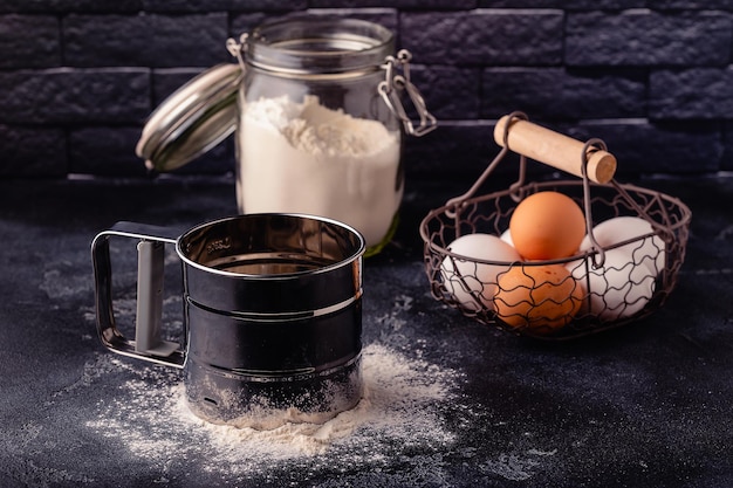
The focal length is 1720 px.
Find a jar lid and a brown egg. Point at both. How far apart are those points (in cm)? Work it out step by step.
Jar lid: at (191, 119), depth ≈ 121.6 cm
Brown egg: at (547, 226), depth ≈ 107.5 cm
Offset in the image plane ≈ 24.9 cm
Depth offset = 121.6 - 107.5 = 14.1 cm
Distance = √(offset in the image plane² + depth offset²) = √(24.9² + 14.1²) = 28.6 cm
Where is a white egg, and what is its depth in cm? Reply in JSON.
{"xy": [629, 232], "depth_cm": 110.6}
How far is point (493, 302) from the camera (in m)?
1.07
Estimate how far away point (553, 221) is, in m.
1.07
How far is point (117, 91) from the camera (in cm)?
136.7
